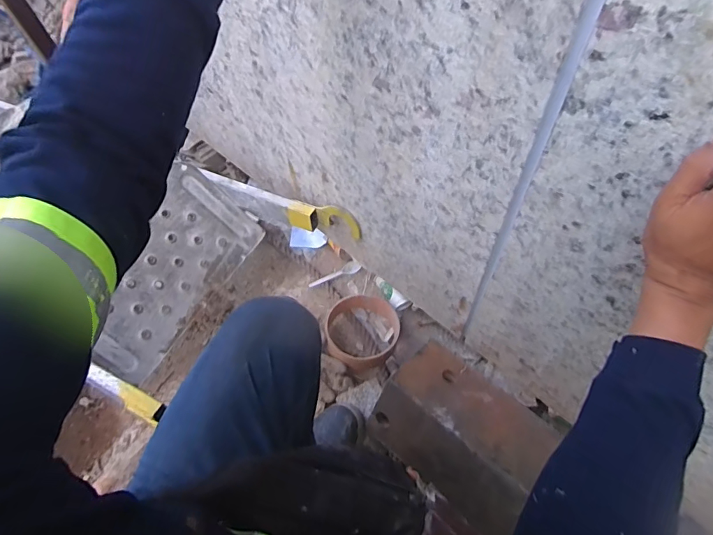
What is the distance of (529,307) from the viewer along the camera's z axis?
0.629 m

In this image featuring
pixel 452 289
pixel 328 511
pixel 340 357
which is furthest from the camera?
pixel 340 357

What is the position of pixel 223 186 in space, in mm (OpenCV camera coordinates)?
(-290, -176, 953)

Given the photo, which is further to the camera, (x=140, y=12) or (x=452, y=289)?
(x=452, y=289)

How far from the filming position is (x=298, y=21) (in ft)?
1.876

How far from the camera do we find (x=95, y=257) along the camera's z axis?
262 millimetres

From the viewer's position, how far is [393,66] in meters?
0.503

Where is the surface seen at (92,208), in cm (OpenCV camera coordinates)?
(-16.2, -3.6, 26.7)

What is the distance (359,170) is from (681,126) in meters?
0.457

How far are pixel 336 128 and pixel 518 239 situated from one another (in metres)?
0.327

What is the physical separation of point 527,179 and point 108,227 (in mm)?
402

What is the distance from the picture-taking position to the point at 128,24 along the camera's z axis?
29.1 centimetres

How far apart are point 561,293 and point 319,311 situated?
1.963 ft

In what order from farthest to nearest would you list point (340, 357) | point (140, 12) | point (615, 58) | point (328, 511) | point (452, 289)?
point (340, 357), point (452, 289), point (328, 511), point (615, 58), point (140, 12)

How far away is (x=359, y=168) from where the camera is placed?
2.338ft

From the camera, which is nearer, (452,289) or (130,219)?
(130,219)

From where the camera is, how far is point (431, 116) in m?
0.514

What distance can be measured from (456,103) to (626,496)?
15.28 inches

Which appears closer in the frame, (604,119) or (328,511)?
(604,119)

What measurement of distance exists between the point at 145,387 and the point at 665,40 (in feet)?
3.403

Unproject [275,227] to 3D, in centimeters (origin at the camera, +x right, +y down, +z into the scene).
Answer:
(-22.1, -10.9, 119.1)

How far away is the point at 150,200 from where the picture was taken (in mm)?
334

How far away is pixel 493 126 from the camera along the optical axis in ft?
1.503
